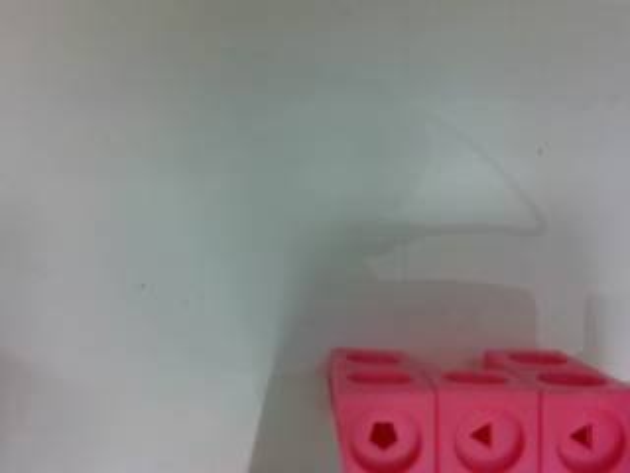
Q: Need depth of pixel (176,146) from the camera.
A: 15.0 centimetres
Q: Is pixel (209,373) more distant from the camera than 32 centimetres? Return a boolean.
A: False
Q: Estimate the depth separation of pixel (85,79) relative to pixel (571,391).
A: 2.7 centimetres
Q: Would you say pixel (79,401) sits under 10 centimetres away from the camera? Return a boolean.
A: False
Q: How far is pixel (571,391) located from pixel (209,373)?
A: 8.3 centimetres
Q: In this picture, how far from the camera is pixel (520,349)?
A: 15.8 centimetres
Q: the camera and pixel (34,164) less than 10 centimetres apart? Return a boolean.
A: False
